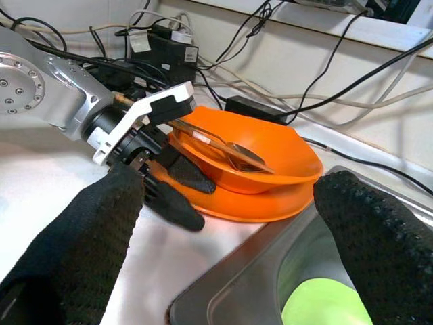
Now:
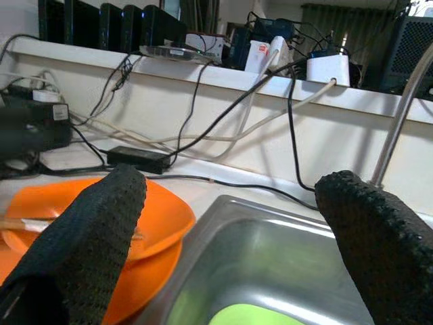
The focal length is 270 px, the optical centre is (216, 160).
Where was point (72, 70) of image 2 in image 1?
[207, 14]
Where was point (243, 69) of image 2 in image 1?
[405, 22]
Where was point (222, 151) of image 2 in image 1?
[349, 119]
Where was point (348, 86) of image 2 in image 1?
out of view
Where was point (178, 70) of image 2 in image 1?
[323, 19]
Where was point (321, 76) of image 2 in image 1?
out of view
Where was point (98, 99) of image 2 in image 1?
[227, 45]
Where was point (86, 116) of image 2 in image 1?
[212, 61]
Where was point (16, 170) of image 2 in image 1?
hidden
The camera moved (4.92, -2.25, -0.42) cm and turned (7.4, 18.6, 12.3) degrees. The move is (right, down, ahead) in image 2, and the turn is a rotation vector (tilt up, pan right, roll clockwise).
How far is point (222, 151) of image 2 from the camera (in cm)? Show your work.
Match in image 1: (349, 119)
Lens distortion: small
Without the rotation = (349, 119) rotated by (-7.4, -18.6, -12.3) degrees = (245, 141)
Shift in x = 245 - 222 = 23 px
Pixels from centre = 245 - 216 = 29 px
Depth = (focal length * move right - pixels from centre * move ahead) / shift = (270 * 4.92 - 29 * (-0.42)) / 23 = (1328.4 - (-12.18)) / 23 = 1340.58 / 23 = 58.3 cm
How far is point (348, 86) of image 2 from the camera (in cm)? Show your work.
Match in image 1: out of view, so can't triangulate
Estimated depth ≈ 44.4 cm
